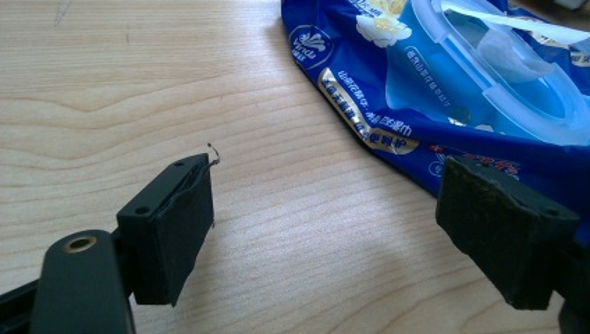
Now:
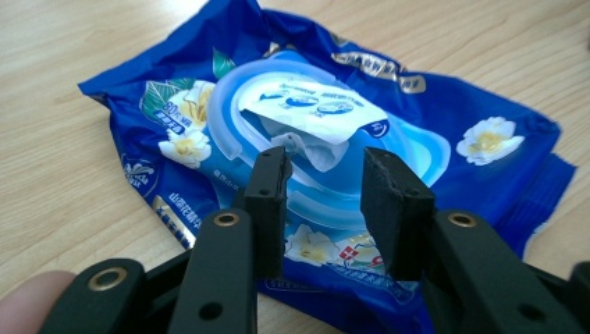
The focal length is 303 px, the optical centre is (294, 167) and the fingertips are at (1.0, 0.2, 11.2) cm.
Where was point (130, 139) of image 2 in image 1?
[322, 8]
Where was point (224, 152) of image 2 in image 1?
[430, 34]
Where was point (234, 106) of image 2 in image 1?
[434, 6]
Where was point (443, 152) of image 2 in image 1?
out of view
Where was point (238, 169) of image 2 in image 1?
[434, 55]
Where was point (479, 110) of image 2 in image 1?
out of view
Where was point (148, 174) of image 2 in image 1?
[317, 51]
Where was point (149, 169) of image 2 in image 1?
[322, 45]
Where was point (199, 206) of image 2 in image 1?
[366, 89]
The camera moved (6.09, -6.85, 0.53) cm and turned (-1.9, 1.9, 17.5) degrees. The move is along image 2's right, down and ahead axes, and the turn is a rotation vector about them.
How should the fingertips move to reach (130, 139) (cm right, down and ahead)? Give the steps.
In image 1: (322, 8)
Lens distortion: small
Without the rotation = (322, 8) rotated by (1.9, -1.9, -17.5) degrees = (261, -4)
Parallax in y = -4 − 139 = -143 px
Pixels from centre = -4 − 167 = -171 px
Depth = (focal length × move down − pixels from centre × move ahead) / parallax = (303 × (-6.85) − (-171) × 0.53) / (-143) = (-2075.55 − (-90.63)) / (-143) = -1984.92 / (-143) = 13.9 cm
Right of the camera = (x − centre x) × depth / focal length = (130 − 294) × 13.9 / 303 = -7.5 cm
Down from the camera = (y − centre y) × depth / focal length = (139 − 167) × 13.9 / 303 = -1.3 cm
From the fingertips = (right, down, depth) − fingertips = (-7.5, -1.3, 13.9) − (1.0, 0.2, 11.2) = (-8.5, -1.5, 2.7) cm
Would the fingertips close on that exact spot? no
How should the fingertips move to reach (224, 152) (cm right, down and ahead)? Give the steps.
In image 1: (430, 34)
Lens distortion: small
Without the rotation = (430, 34) rotated by (1.9, -1.9, -17.5) degrees = (373, -10)
Parallax in y = -10 − 152 = -162 px
Pixels from centre = -10 − 167 = -177 px
Depth = (focal length × move down − pixels from centre × move ahead) / parallax = (303 × (-6.85) − (-177) × 0.53) / (-162) = (-2075.55 − (-93.81)) / (-162) = -1981.74 / (-162) = 12.2 cm
Right of the camera = (x − centre x) × depth / focal length = (224 − 294) × 12.2 / 303 = -2.8 cm
Down from the camera = (y − centre y) × depth / focal length = (152 − 167) × 12.2 / 303 = -0.6 cm
From the fingertips = (right, down, depth) − fingertips = (-2.8, -0.6, 12.2) − (1.0, 0.2, 11.2) = (-3.8, -0.8, 1.0) cm
Would the fingertips close on that exact spot? maybe
